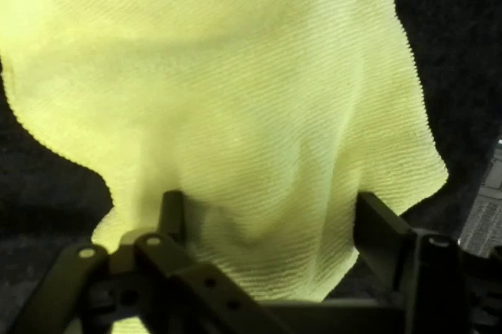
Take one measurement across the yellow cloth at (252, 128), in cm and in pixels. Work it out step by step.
Actual size ≈ 16.1 cm
Edges: (24, 128), (428, 128)
Apparent size = 428 - 24 = 404 px
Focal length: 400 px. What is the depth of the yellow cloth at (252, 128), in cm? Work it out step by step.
Distance from the camera = focal length · actual size / apparent size = 400 · 16.1 / 404 = 15.9 cm
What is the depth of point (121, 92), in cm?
15.6
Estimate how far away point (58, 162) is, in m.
0.192
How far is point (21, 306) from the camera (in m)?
0.214
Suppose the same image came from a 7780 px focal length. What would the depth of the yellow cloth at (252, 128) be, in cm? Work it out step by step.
Distance from the camera = focal length · actual size / apparent size = 7780 · 16.1 / 404 = 310.0 cm
